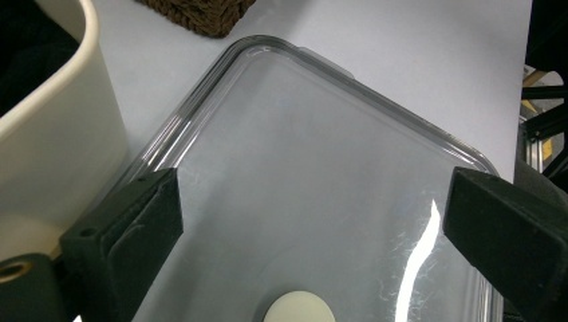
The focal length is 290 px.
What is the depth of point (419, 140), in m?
0.195
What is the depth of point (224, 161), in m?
0.152
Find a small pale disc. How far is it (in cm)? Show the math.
Pixel: (299, 309)
Endpoints: (271, 306), (328, 306)
Apparent size = 328 − 271 = 57 px
Real size ≈ 2.7 cm
Depth = focal length × real size ÷ apparent size = 290 × 2.7 ÷ 57 = 13.7 cm
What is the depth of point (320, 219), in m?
0.155
